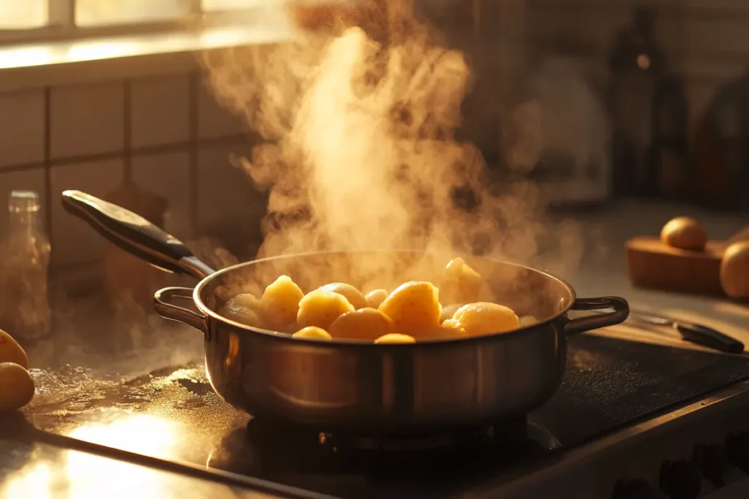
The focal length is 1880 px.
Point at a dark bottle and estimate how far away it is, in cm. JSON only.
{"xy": [634, 104], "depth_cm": 240.7}
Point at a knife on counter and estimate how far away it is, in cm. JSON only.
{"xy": [690, 332], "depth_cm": 168.6}
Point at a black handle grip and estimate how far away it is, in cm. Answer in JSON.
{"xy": [134, 234], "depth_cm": 155.9}
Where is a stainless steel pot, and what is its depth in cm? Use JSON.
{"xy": [363, 366], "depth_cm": 129.8}
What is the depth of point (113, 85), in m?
1.862
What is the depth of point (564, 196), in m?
2.286
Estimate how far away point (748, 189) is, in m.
2.337
